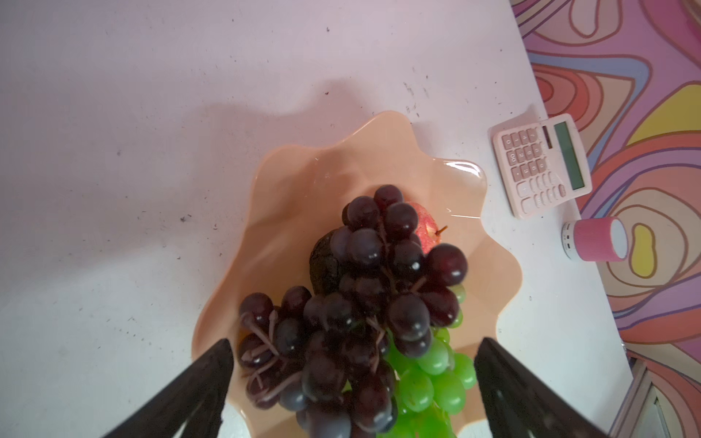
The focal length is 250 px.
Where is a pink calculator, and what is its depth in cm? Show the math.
Pixel: (541, 154)
Opposite edges: (531, 124), (556, 205)
Size in pixels = sqrt((556 - 531)**2 + (205 - 124)**2) = 85 px
Actual size ~ 11.9 cm
Distance = focal length * actual size / size in pixels = 250 * 11.9 / 85 = 35.0 cm
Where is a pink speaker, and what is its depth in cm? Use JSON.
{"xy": [595, 239], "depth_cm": 36.3}
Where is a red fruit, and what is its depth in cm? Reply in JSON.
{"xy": [427, 229], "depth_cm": 20.3}
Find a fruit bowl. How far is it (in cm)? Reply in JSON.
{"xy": [307, 181], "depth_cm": 18.3}
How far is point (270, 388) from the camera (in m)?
0.12
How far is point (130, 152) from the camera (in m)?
0.17
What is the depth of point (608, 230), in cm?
35.1
